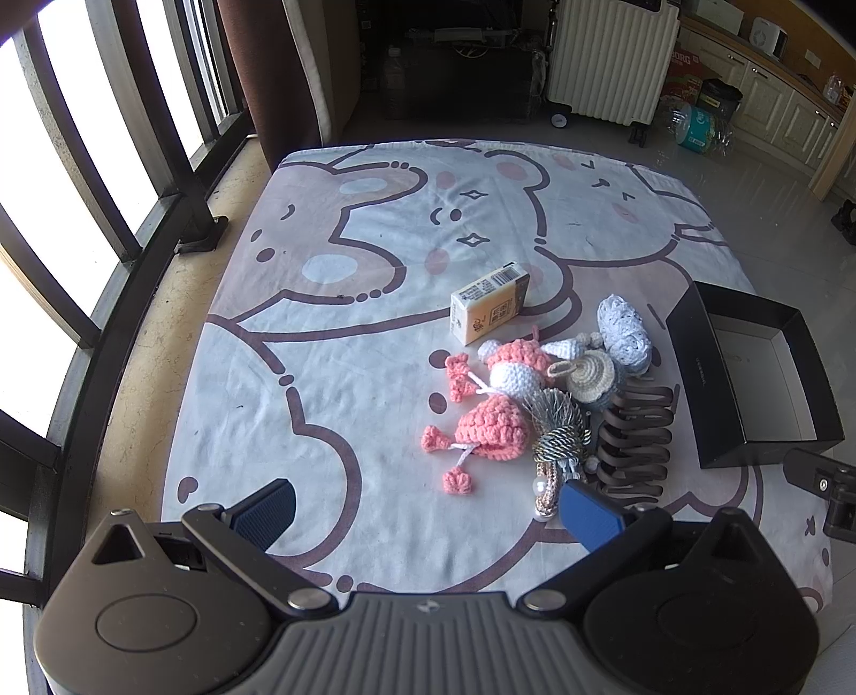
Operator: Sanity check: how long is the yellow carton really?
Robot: 83 mm
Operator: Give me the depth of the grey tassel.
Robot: 289 mm
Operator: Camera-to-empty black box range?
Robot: 324 mm
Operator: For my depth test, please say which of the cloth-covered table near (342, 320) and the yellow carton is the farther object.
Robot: the cloth-covered table
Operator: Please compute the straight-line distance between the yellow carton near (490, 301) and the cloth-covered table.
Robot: 146 mm
